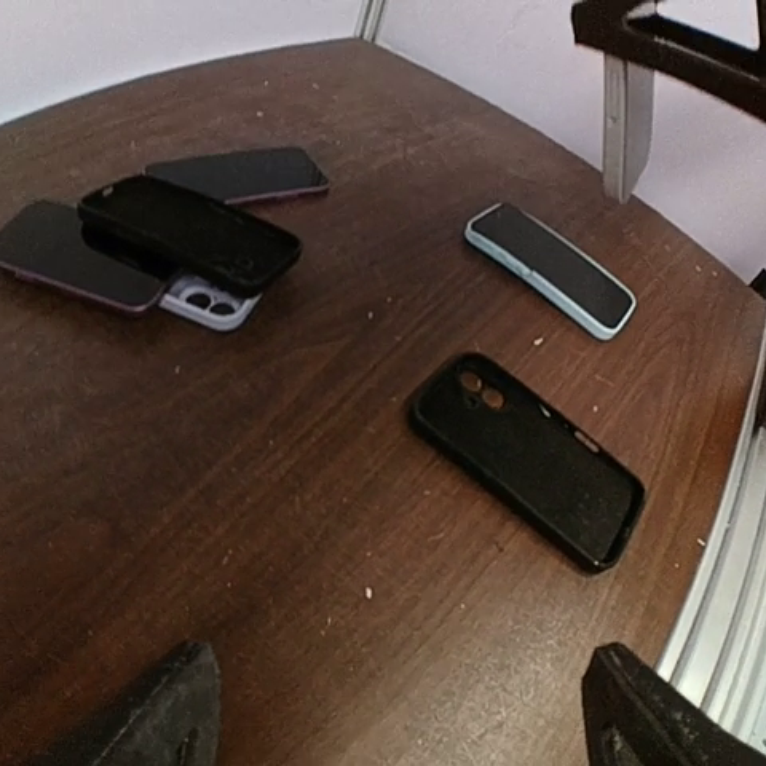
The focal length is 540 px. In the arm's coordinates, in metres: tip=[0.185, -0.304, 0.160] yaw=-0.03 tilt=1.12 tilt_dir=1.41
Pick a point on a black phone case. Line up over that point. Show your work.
Black phone case: pixel (211, 238)
Where the gripper would land: (315, 723)
Offset right in the image ≈ -0.100 m
Offset up in the image ≈ 0.268 m
Image right, in the arm's axes = (cos(yaw), sin(yaw)) = (cos(-0.03), sin(-0.03)) = (1.000, -0.030)
Image up, in the arm's axes = (-sin(yaw), cos(yaw)) = (0.030, 1.000)
Move = offset right × image right + offset up × image up = -0.100 × (1.000, -0.030) + 0.268 × (0.030, 1.000) = (-0.092, 0.271) m
New position = tip + move = (0.185, -0.304) + (-0.092, 0.271) = (0.093, -0.033) m
Length of the move = √((-0.092)² + 0.271²) = 0.286 m
Already lined up (within 0.02 m)? 0.286 ≥ 0.02, so no
